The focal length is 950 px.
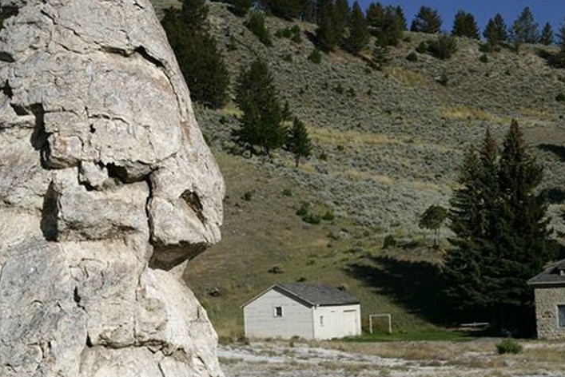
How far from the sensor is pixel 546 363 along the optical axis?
32.7 meters

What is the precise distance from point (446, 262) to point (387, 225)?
16719 millimetres

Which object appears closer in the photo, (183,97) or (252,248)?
(183,97)

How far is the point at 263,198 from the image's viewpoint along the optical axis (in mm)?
71206

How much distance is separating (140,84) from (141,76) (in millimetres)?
342

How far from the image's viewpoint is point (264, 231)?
215ft

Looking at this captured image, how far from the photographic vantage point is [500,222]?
179 ft

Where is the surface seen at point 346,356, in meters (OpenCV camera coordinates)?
(2.43, 6.40, 36.57)

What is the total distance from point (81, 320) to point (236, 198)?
52.3 m

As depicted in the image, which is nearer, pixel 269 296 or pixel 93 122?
pixel 93 122

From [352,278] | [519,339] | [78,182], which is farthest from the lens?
[352,278]

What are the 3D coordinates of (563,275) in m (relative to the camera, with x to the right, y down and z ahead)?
(14.03, 4.33, 48.41)

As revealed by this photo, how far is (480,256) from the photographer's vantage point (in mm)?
52563

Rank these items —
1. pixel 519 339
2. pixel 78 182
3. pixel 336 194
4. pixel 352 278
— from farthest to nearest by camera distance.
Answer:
pixel 336 194, pixel 352 278, pixel 519 339, pixel 78 182

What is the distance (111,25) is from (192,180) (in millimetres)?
3749

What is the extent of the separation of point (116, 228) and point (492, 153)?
4441 centimetres

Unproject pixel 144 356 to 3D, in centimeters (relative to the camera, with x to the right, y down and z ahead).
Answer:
(-274, 333, 1885)

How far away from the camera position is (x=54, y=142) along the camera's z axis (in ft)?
62.5

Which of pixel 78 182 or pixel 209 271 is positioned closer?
pixel 78 182

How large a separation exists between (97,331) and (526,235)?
132 ft

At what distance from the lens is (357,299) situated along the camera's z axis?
51.2 meters

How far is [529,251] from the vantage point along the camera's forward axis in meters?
53.5

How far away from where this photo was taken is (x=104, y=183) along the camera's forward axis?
19.2 metres
